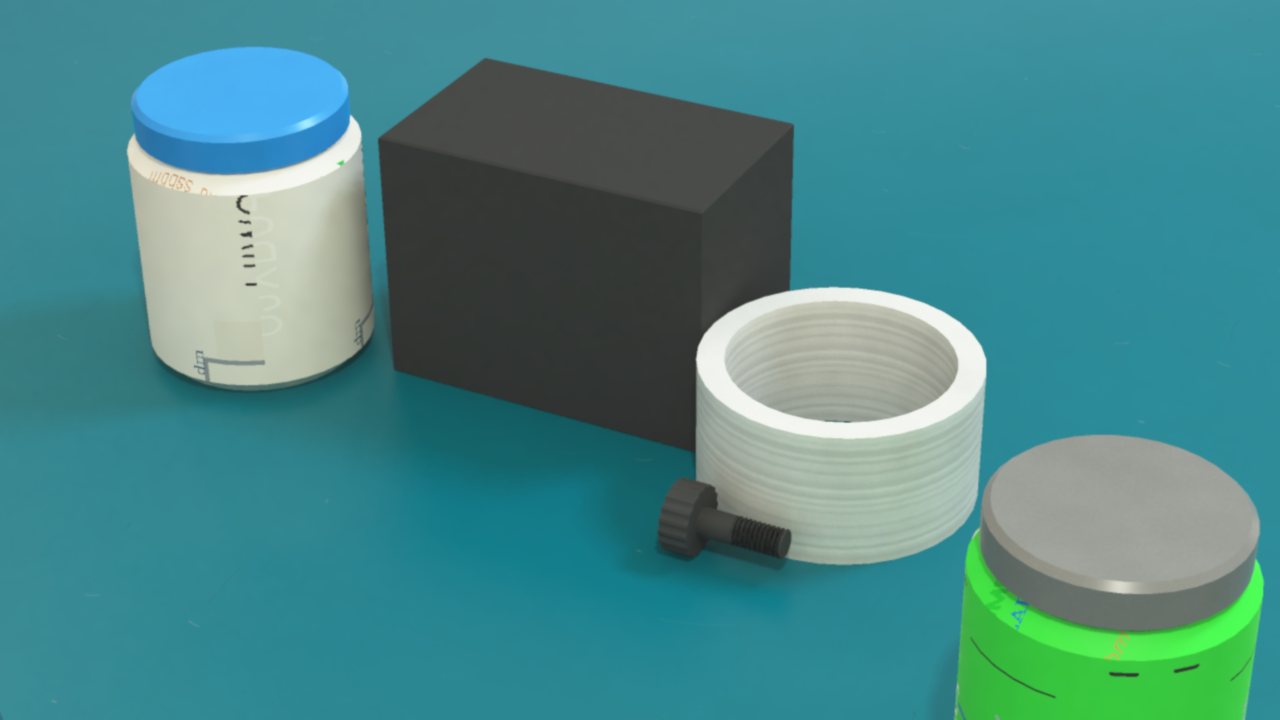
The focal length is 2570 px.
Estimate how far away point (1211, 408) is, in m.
0.894
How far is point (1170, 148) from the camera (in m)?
1.065
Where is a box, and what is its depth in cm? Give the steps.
Pixel: (578, 241)
Edge pixels: (383, 210), (774, 294)
Apparent size = √((774 − 383)² + (294 − 210)²) = 400 px
Physical size ≈ 13.8 cm
Depth = focal length × physical size / apparent size = 2570 × 13.8 / 400 = 88.7 cm
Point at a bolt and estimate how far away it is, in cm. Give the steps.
Pixel: (704, 522)
Edge pixels: (661, 509), (789, 546)
Apparent size = √((789 − 661)² + (546 − 509)²) = 133 px
Physical size ≈ 4.2 cm
Depth = focal length × physical size / apparent size = 2570 × 4.2 / 133 = 81.2 cm
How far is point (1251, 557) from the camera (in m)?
0.634
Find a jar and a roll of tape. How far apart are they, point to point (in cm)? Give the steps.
Jar: pixel (251, 217), depth ≈ 86.7 cm
Roll of tape: pixel (842, 378), depth ≈ 88.0 cm
Difference in the image plane ≈ 20.8 cm
Depth difference = 88.0 − 86.7 = 1.3 cm
Distance = √(difference in the image plane² + depth difference²) = √(20.8² + 1.3²) = 20.8 cm
